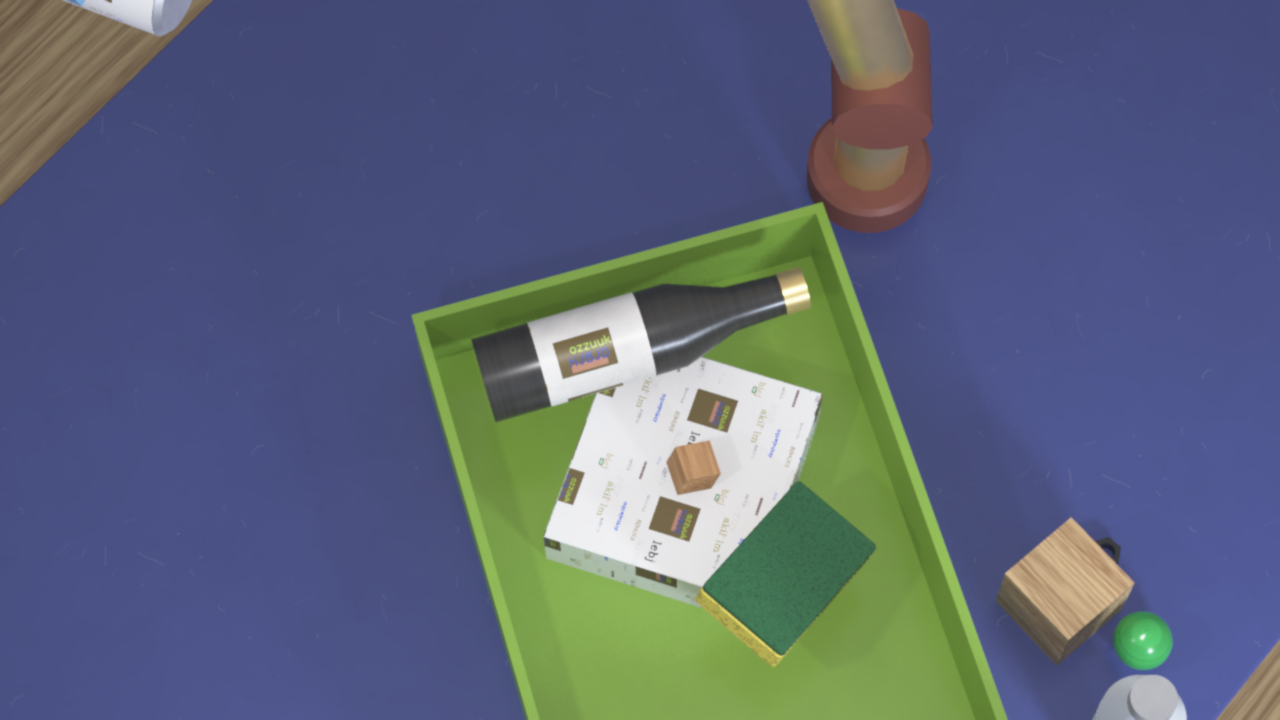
Question: How far would I have to move to get from the block at (693, 467) to the spot at pixel (606, 606) in a straight line?
Answer: They're about 0.4 feet apart.

Question: From where this photo was taken, how far away is the bottle at (624, 339)?
Answer: Close to 6.2 feet.

Question: distance the bottle at (624, 339) and the box at (635, 490)
Answer: They're about 0.3 feet apart.

Question: Distance of the ball at (1142, 640) from the lens?
Answer: The ball at (1142, 640) sits about 6.1 feet away.

Question: How far do you reckon the ball at (1142, 640) is from the spot at pixel (133, 52)?
Answer: It's about 4.8 feet.

Question: How far is the box at (635, 490) from me, looking through this camera?
Answer: About 6.2 feet.

Question: How far does the block at (693, 467) lie from the point of view of this shot?
Answer: 6.1 feet from the camera.

